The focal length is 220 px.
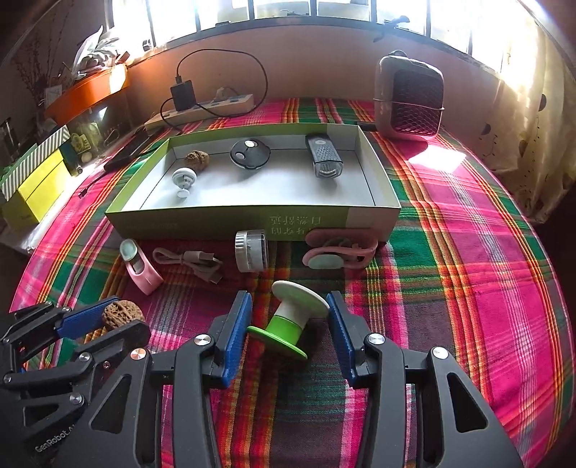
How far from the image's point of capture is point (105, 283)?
144 millimetres

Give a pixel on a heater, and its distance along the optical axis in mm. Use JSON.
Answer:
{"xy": [409, 99], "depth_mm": 223}

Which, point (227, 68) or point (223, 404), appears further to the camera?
point (227, 68)

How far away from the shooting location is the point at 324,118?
1.107 feet

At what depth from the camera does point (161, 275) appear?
0.488 ft

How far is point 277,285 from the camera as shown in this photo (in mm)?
109

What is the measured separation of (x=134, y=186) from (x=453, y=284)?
11.90 inches

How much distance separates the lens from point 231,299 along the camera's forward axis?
0.443ft

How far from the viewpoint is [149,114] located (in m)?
0.477

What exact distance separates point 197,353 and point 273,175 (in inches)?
7.28

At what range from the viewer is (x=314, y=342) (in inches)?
4.55

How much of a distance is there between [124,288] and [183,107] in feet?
1.387

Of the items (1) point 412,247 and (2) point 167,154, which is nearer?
(1) point 412,247

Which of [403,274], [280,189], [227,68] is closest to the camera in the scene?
[403,274]

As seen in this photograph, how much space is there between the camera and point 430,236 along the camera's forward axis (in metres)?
0.158

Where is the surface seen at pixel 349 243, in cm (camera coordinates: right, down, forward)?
(4.2, 0.1, 14.3)

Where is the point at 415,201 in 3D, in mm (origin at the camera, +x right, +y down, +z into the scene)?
(126, -39, 187)

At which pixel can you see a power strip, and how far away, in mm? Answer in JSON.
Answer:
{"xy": [200, 112], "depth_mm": 374}

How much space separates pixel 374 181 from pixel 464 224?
0.338 ft
